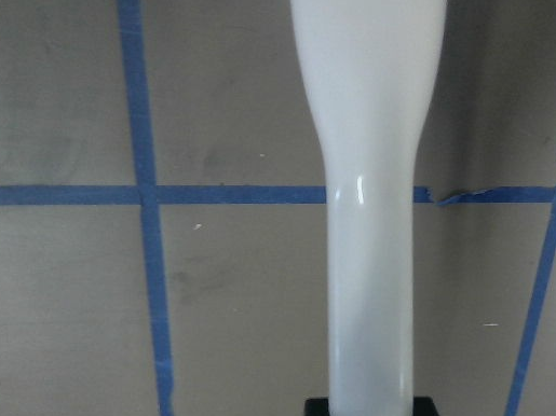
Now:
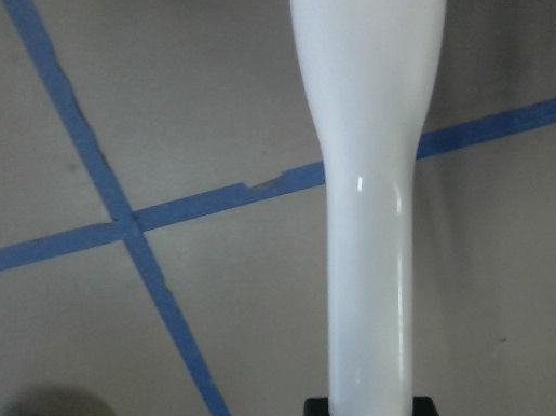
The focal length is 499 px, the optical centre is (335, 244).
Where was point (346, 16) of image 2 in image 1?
moved
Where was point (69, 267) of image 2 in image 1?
out of view
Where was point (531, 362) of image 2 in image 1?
out of view
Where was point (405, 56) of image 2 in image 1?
moved
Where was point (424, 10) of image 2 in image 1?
moved
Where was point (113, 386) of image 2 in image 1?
out of view
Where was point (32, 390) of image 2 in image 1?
out of view
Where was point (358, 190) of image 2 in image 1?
moved
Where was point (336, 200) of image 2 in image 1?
moved
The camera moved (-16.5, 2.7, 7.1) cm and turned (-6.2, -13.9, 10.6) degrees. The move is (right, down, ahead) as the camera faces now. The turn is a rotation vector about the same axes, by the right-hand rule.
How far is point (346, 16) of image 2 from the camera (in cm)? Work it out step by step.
Same point in image 1: it moved, so can't triangulate
Depth by eye ≈ 11.8 cm
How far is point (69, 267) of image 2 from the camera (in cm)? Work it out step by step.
Same point in image 1: out of view, so can't triangulate
Depth by eye ≈ 22.2 cm
